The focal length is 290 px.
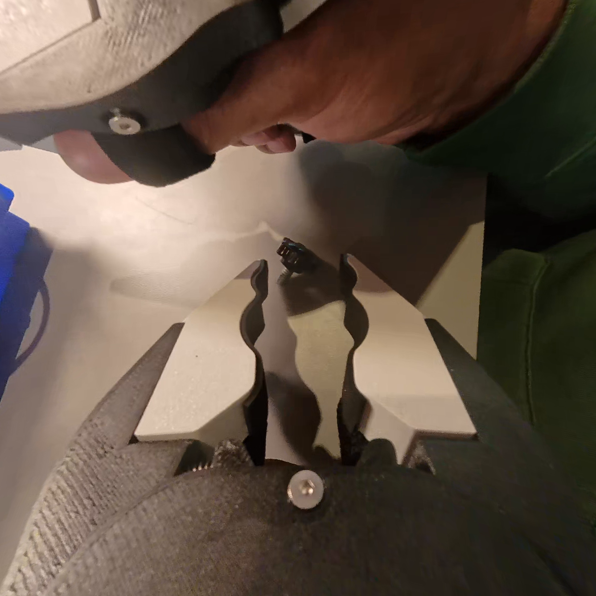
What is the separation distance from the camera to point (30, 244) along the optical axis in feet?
0.640

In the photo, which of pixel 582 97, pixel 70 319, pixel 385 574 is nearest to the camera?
pixel 385 574

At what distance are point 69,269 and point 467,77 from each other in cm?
22.3

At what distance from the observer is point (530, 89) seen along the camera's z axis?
0.095 meters

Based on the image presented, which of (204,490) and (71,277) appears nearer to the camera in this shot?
(204,490)

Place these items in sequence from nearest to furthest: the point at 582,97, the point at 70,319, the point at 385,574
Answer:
the point at 385,574, the point at 582,97, the point at 70,319

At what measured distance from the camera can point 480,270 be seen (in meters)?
0.141

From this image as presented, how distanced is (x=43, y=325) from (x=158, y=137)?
164mm

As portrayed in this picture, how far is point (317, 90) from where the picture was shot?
0.076 meters

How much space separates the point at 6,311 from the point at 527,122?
287 millimetres

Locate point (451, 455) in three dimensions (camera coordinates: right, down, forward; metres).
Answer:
(0.031, 0.032, 0.059)

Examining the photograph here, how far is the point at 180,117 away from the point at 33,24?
30mm

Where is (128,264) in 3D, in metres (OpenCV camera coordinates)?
(-0.101, -0.021, 0.178)

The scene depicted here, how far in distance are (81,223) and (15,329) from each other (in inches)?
2.91

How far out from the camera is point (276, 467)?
0.178ft

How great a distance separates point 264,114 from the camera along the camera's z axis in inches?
3.11

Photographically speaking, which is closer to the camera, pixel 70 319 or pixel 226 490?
pixel 226 490

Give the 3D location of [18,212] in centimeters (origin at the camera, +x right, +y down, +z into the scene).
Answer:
(-19.0, -5.9, 20.4)

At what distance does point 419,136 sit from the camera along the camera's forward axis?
0.122 m

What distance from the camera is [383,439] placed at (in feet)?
0.200

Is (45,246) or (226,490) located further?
(45,246)

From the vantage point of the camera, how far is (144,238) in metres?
0.181

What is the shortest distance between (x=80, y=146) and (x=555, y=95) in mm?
152
